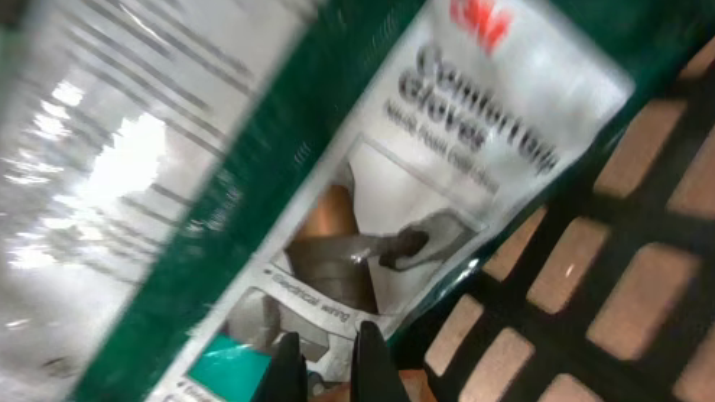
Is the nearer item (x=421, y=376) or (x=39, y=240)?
(x=39, y=240)

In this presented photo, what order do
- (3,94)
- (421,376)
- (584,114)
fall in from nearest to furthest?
(3,94), (584,114), (421,376)

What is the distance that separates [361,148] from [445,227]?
0.110 ft

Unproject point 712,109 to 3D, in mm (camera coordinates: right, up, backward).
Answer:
(83, 22, -115)

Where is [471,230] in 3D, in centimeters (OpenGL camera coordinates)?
(3.2, -0.8, -13.5)

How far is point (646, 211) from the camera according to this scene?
11.8 cm

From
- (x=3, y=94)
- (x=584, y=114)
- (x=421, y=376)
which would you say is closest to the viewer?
(x=3, y=94)

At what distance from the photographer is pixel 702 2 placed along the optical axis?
119 mm

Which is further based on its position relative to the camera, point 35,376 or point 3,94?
point 35,376

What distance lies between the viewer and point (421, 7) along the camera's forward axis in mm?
107

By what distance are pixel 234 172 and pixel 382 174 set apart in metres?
0.037

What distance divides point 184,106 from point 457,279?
9.6cm

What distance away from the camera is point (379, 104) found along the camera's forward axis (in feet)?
0.372

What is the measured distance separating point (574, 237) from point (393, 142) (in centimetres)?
5.7

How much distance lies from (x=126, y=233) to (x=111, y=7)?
5.4 centimetres

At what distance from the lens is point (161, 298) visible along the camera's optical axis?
12.3cm

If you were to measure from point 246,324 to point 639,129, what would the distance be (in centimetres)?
11.8

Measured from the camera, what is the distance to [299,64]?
0.350 feet

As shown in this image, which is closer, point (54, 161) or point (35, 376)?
point (54, 161)

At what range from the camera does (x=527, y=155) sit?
12.9 centimetres

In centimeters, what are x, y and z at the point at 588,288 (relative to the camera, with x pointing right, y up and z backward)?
(5.7, -2.2, -12.2)

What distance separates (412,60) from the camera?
0.111 metres

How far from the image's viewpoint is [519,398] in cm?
12.4
